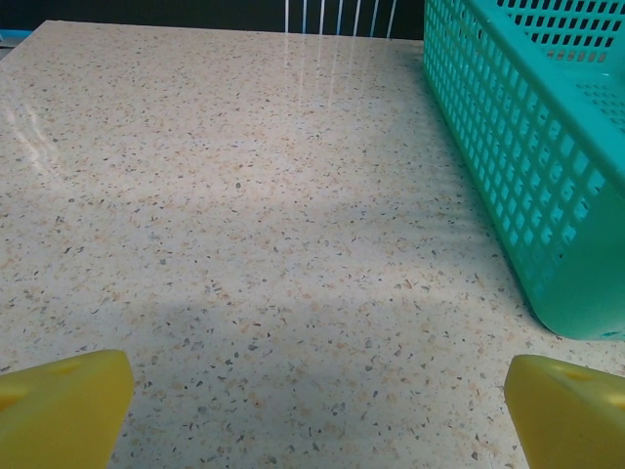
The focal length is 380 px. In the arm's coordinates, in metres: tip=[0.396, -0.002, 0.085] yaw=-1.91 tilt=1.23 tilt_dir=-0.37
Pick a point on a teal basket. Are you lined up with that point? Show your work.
Teal basket: pixel (525, 73)
Where the gripper would land if lowered vertically: (302, 451)
Gap right in the image ~ 0.078 m
Gap up in the image ~ 0.108 m
Image right, in the arm's axes = (cos(yaw), sin(yaw)) = (cos(-1.91), sin(-1.91)) = (-0.333, -0.943)
Image up, in the arm's axes = (-sin(yaw), cos(yaw)) = (0.943, -0.333)
Move = gap right * image right + gap up * image up = 0.078 * (-0.333, -0.943) + 0.108 * (0.943, -0.333) = (0.076, -0.110) m
Target = tip + move = (0.396, -0.002) + (0.076, -0.110) = (0.472, -0.112) m
Distance to move = sqrt(0.076**2 + (-0.110)**2) = 0.134 m
Lined up (within 0.02 m)? 0.134 >= 0.02, so no
